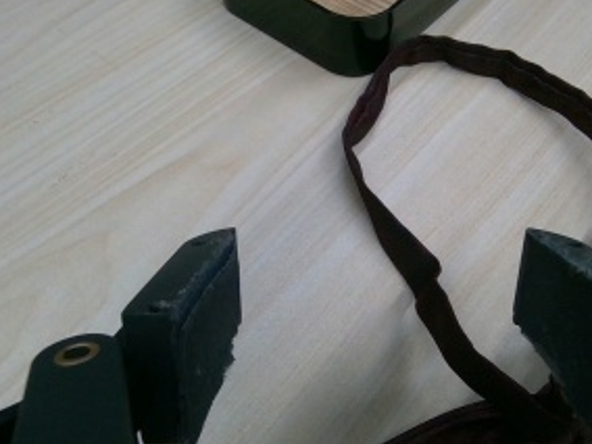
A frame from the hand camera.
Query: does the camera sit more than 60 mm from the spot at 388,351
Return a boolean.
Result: True
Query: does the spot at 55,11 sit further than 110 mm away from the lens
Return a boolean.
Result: True
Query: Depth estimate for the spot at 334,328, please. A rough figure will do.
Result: 146 mm
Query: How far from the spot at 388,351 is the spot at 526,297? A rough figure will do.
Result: 58 mm
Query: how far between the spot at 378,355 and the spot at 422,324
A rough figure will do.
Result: 18 mm
